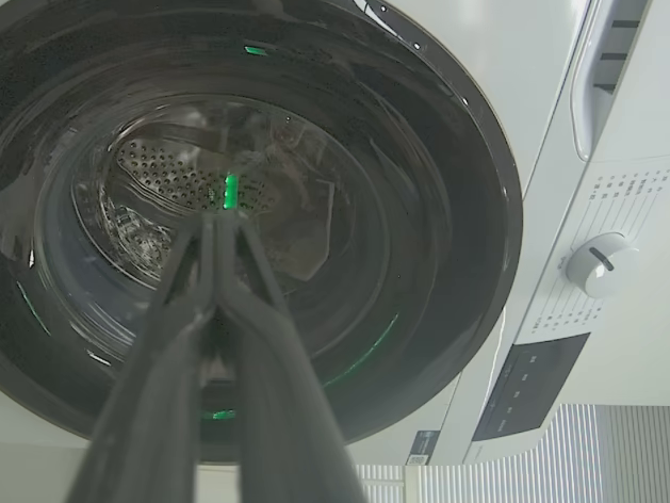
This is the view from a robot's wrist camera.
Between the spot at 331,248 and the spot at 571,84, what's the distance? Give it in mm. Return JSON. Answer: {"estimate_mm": 227}
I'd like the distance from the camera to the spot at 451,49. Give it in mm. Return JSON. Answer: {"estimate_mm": 374}
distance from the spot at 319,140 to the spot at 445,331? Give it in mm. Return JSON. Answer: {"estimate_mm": 209}
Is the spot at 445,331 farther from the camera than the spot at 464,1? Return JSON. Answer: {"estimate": true}
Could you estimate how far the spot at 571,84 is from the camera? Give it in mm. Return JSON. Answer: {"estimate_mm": 417}
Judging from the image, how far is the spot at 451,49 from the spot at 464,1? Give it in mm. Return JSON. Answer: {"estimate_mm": 33}
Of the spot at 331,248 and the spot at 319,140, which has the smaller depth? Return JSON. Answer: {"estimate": "spot at 319,140"}
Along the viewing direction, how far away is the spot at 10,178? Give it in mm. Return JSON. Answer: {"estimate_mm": 369}
